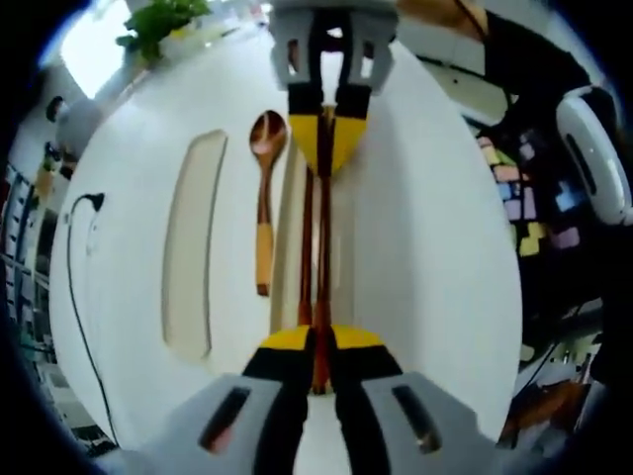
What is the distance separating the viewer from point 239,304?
0.14m

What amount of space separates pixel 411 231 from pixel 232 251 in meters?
0.14

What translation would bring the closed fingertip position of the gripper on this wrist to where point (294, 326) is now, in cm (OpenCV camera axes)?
(-1.7, 1.4, 1.1)

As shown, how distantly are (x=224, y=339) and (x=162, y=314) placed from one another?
0.07m

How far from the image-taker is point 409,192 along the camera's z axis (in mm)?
164

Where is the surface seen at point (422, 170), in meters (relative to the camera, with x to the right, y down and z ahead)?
(0.094, -0.060, 0.171)

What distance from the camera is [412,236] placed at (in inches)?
5.99

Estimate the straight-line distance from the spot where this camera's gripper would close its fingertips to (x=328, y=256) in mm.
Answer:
41

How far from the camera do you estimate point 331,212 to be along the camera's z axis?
0.527ft

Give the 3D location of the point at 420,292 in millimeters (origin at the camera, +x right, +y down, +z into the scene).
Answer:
(74, 43, 138)

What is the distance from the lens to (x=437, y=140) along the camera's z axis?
183 mm

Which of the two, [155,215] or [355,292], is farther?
[155,215]

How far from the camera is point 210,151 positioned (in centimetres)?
19.7

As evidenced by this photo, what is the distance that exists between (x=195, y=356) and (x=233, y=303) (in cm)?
6.7

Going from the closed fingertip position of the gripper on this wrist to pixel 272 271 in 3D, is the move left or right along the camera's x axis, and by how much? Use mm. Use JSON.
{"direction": "left", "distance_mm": 33}

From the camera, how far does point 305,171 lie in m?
0.17

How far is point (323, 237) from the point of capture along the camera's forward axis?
0.15 metres

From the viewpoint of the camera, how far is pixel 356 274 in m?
0.14

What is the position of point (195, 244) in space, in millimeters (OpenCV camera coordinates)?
(-115, 9, 162)

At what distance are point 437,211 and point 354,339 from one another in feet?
0.43

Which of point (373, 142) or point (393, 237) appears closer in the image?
point (393, 237)

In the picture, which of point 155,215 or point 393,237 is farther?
point 155,215

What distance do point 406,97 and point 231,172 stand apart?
0.23 meters

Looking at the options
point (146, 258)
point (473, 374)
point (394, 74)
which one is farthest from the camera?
point (394, 74)

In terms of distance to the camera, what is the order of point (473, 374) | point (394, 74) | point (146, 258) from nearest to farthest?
point (473, 374), point (146, 258), point (394, 74)

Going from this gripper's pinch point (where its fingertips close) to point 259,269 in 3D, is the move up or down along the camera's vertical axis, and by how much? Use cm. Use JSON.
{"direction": "up", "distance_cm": 2.5}

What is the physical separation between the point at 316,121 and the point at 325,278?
0.10 meters
